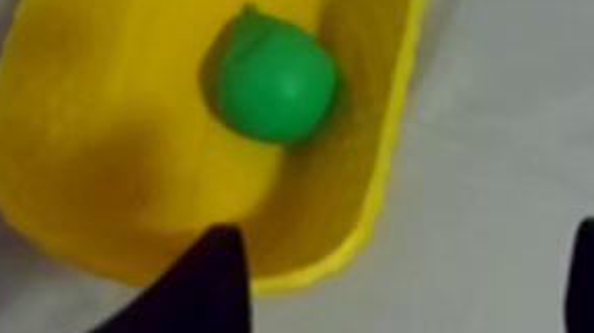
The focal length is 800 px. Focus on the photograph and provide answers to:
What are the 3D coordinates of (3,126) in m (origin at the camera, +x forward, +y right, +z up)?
(0.362, -0.141, 0.017)

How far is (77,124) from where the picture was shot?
44.9cm

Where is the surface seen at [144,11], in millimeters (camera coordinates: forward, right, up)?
(488, -97, 96)

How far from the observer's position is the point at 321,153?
439 mm

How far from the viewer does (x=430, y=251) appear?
0.47 metres

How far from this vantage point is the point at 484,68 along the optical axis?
50.0cm

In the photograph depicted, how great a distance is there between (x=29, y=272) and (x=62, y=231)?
107mm

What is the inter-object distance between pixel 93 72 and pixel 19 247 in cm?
11.4

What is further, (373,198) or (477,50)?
(477,50)

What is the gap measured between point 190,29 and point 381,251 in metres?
0.18

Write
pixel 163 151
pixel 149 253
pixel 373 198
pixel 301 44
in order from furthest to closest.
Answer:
pixel 163 151 > pixel 301 44 > pixel 149 253 > pixel 373 198

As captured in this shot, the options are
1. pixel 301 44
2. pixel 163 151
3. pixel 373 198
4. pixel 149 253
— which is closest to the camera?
pixel 373 198

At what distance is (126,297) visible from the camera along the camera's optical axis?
1.477ft

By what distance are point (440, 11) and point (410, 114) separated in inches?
2.92

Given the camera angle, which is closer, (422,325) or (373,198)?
(373,198)

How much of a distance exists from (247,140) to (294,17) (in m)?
0.09

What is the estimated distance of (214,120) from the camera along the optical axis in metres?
0.47

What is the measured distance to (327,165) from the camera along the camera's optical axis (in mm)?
422

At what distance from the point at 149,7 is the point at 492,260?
0.26 m

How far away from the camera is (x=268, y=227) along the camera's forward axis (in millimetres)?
443

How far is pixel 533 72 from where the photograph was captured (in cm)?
50.2

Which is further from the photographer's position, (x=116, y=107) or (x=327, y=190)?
(x=116, y=107)

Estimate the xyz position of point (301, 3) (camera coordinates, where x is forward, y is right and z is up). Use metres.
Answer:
(0.496, 0.002, 0.103)
